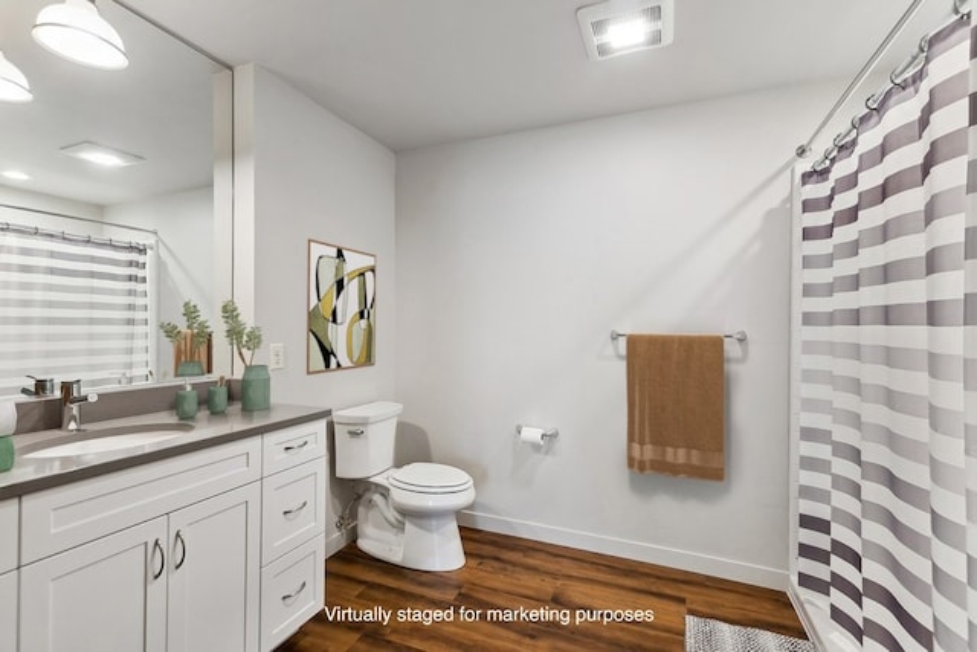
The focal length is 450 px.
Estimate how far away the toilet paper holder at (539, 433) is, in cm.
259.6
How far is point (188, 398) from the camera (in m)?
1.68
